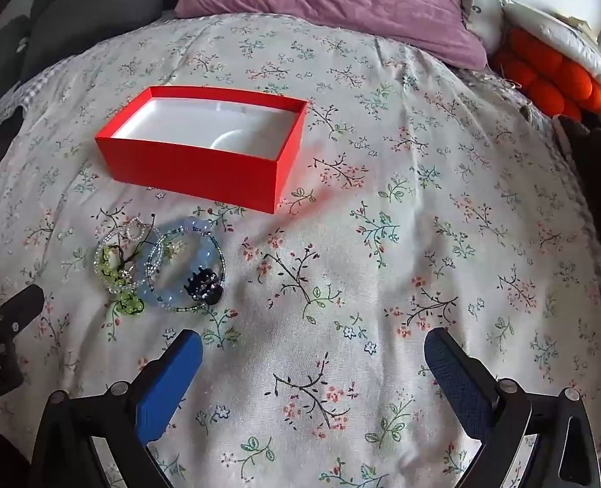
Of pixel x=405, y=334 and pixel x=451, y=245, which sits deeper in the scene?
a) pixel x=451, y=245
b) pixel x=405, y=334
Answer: a)
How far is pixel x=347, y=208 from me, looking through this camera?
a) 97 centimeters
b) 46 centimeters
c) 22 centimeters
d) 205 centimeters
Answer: c)
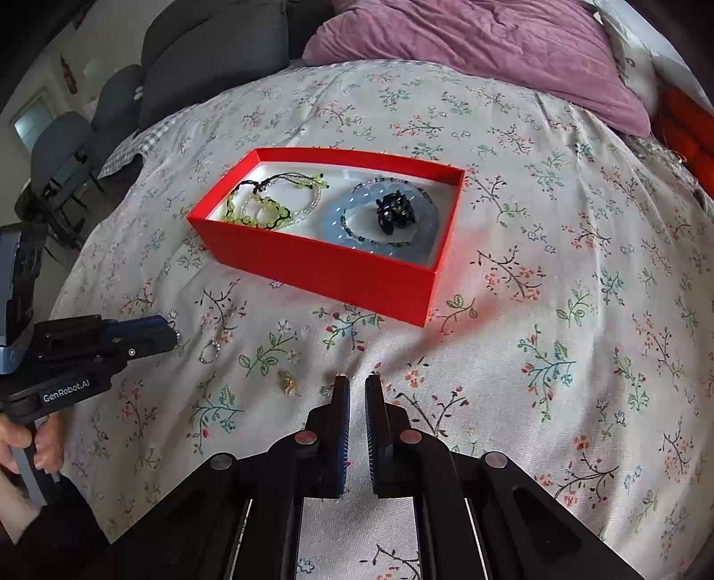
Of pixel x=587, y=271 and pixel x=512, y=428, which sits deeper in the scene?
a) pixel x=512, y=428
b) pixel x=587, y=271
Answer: b)
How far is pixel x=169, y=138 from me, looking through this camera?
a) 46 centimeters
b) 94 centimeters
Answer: a)
